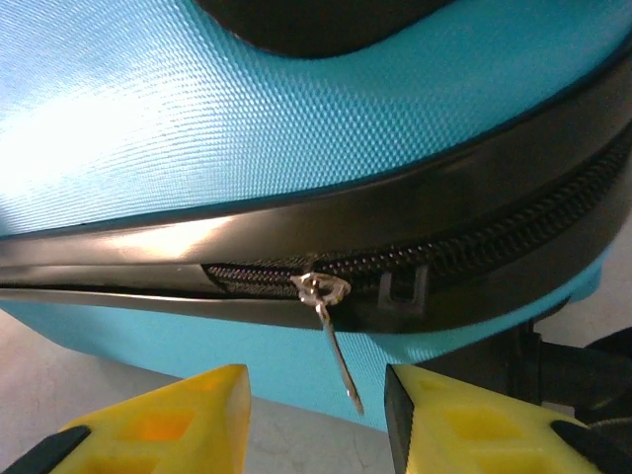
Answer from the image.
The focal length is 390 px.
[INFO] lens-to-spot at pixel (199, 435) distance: 6.1 centimetres
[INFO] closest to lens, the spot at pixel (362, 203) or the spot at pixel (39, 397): the spot at pixel (362, 203)
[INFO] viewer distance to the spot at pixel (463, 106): 6.6 centimetres
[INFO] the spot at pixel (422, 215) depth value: 7.5 centimetres
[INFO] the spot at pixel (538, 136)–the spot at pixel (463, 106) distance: 1.6 centimetres
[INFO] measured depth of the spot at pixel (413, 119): 6.7 centimetres
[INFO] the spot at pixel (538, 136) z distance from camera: 7.0 centimetres
